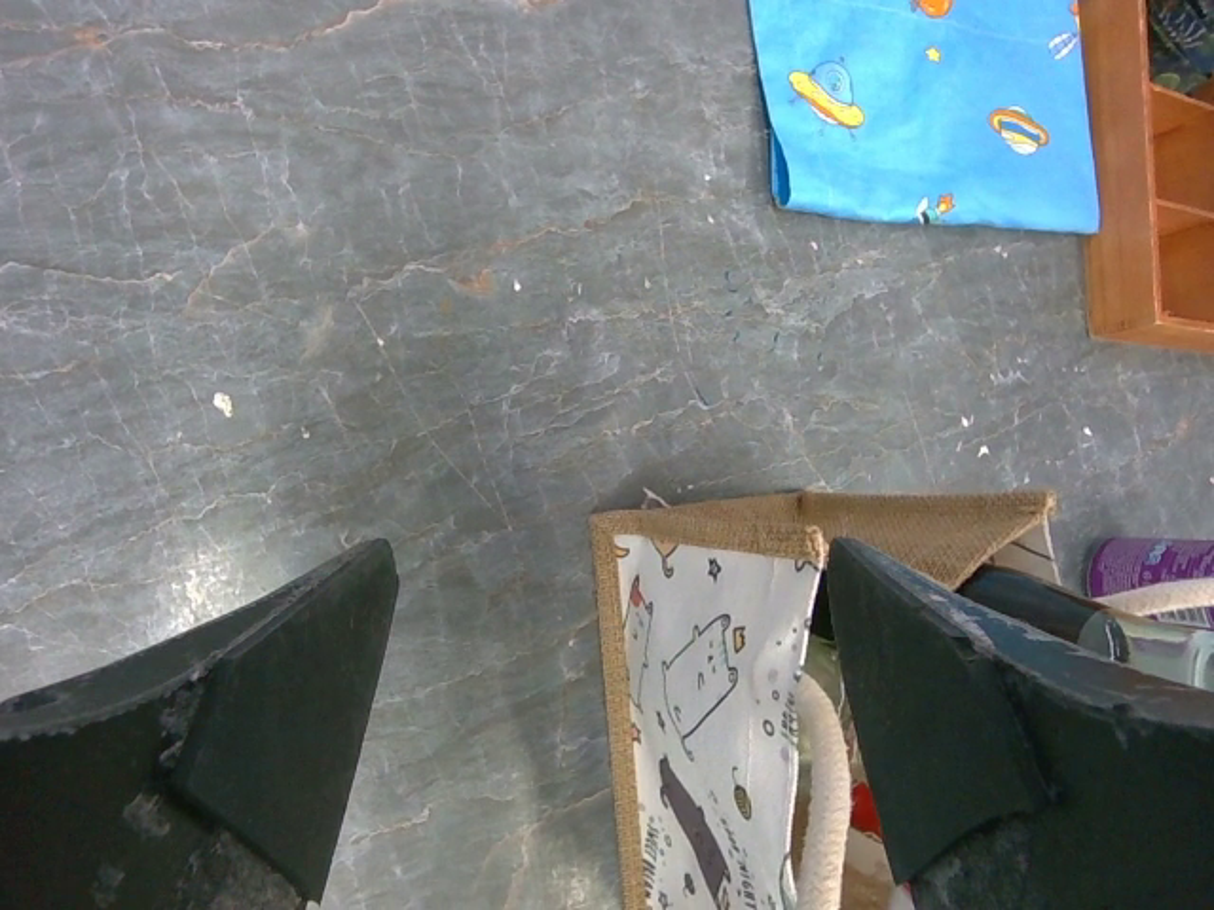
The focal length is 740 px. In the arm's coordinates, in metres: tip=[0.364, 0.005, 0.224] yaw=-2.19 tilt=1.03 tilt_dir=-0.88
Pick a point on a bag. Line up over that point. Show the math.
Bag: at (911, 522)
Spot straight below the gripper: (429, 537)
Error right in the image ~ 0.191 m
Error up in the image ~ 0.005 m
Image right, in the arm's axes = (cos(yaw), sin(yaw)) = (cos(-2.19), sin(-2.19)) = (-0.580, -0.814)
Image up, in the arm's axes = (-sin(yaw), cos(yaw)) = (0.814, -0.580)
Move = error right * image right + error up * image up = 0.191 * (-0.580, -0.814) + 0.005 * (0.814, -0.580) = (-0.107, -0.158) m
Target = tip + move = (0.364, 0.005) + (-0.107, -0.158) = (0.257, -0.153) m
Distance to move = sqrt((-0.107)**2 + (-0.158)**2) = 0.191 m
Lined up before the move (within 0.02 m)? 0.191 >= 0.02, so no
